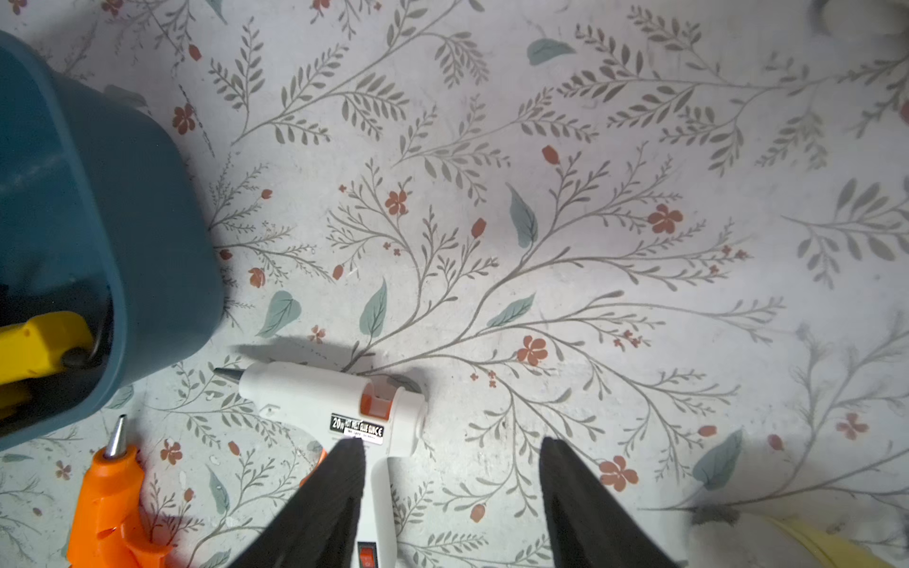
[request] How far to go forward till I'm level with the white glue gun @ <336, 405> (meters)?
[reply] around 0.060 meters
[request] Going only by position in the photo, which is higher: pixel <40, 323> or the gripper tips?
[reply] pixel <40, 323>
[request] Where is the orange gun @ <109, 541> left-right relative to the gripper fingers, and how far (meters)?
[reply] 0.218 meters to the left
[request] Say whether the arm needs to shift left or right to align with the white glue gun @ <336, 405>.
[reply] left
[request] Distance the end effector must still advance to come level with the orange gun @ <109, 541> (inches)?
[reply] around 1.8 inches
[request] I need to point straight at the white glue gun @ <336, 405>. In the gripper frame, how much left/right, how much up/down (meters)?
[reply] 0.062 meters to the left / 0.044 meters down
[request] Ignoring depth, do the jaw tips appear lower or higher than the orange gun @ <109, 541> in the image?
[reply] higher
